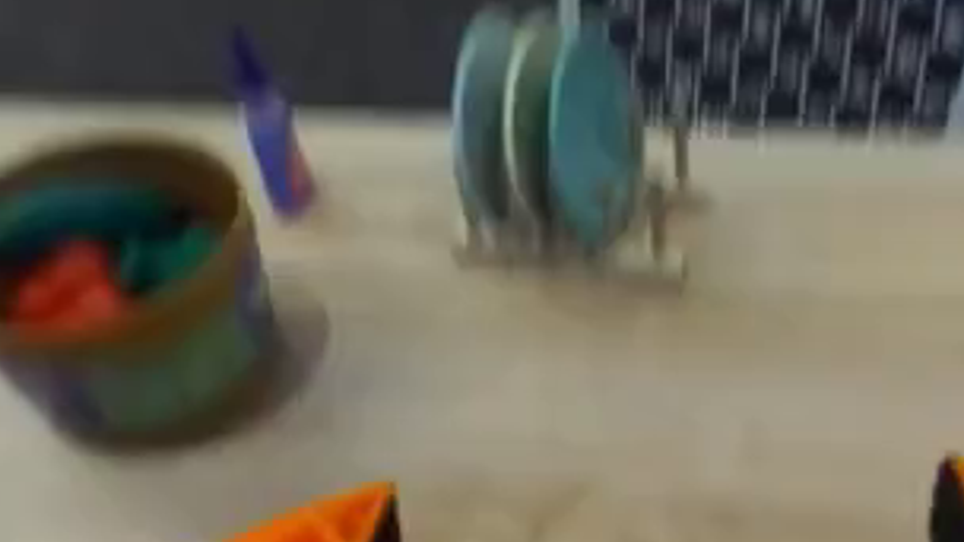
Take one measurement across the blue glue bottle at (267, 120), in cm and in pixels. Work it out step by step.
True size ≈ 10.0 cm
Edges: (237, 29), (297, 210)
Apparent size = sqrt((297 - 237)^2 + (210 - 29)^2) = 191 px
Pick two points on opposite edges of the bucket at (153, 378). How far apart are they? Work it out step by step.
True size ≈ 14.7 cm
Edges: (65, 148), (137, 443)
Apparent size = sqrt((137 - 65)^2 + (443 - 148)^2) = 304 px
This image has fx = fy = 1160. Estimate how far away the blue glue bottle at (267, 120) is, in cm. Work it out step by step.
Distance = focal length * true size / apparent size = 1160 * 10.0 / 191 = 60.7 cm
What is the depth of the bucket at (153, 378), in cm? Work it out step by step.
Distance = focal length * true size / apparent size = 1160 * 14.7 / 304 = 56.1 cm
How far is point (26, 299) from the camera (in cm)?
54.2
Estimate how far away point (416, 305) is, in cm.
61.7
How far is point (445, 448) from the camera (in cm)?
55.6
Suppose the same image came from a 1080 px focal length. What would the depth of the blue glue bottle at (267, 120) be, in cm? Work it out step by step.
Distance = focal length * true size / apparent size = 1080 * 10.0 / 191 = 56.5 cm
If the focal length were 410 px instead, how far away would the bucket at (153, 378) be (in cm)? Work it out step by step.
Distance = focal length * true size / apparent size = 410 * 14.7 / 304 = 19.8 cm
